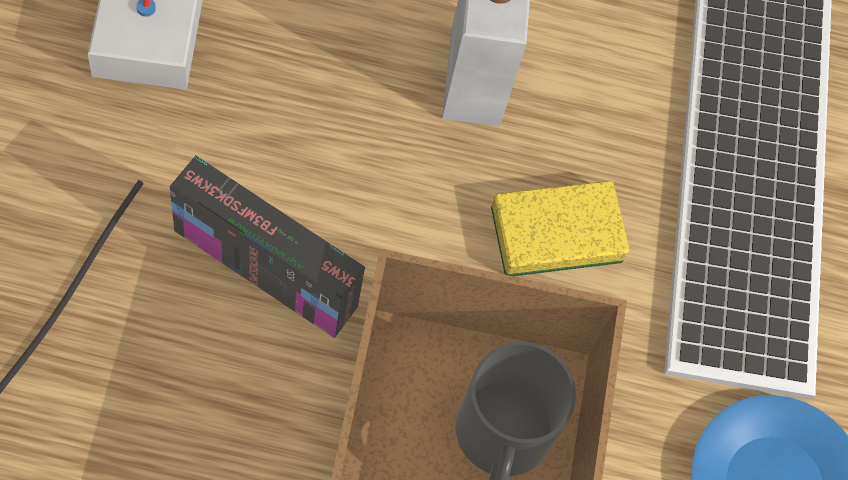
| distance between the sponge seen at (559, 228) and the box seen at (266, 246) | 0.27 m |
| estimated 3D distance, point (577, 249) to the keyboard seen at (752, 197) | 0.18 m |
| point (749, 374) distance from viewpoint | 1.33 m |
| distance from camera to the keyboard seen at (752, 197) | 1.40 m |
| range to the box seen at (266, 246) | 1.25 m |
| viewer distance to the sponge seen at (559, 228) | 1.36 m |
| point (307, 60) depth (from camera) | 1.43 m |
